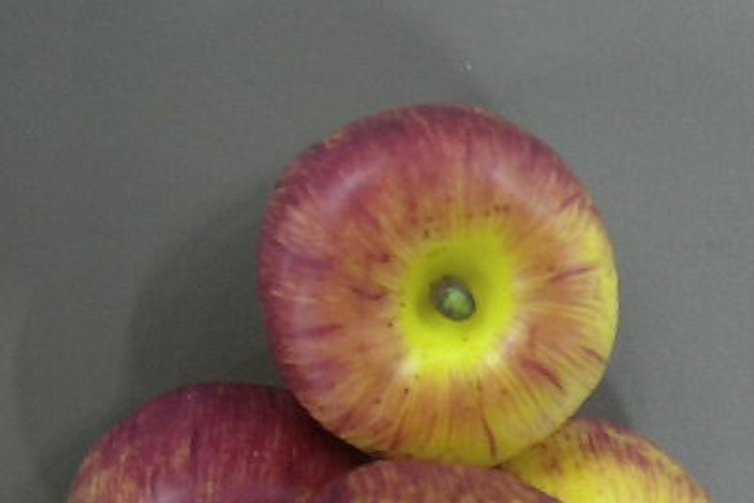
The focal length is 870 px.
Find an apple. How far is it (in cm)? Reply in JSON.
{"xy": [439, 278], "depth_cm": 14.6}
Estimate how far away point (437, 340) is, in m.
0.146
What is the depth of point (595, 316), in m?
0.148
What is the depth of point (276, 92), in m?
0.206
